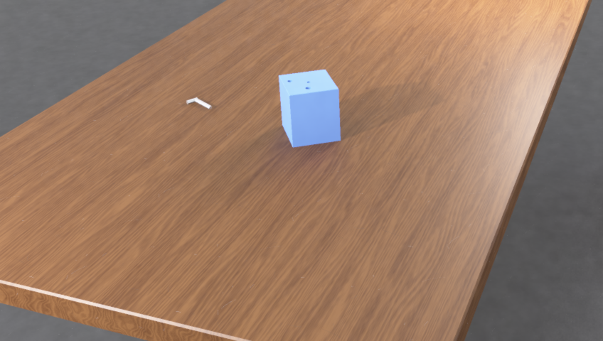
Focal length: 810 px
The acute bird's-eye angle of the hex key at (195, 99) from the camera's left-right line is 52°.
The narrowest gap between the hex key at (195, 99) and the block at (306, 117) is 119 mm.
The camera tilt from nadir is 62°.
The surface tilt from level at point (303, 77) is 0°.
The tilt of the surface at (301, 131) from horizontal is 90°.
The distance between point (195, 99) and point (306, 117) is 225 mm.
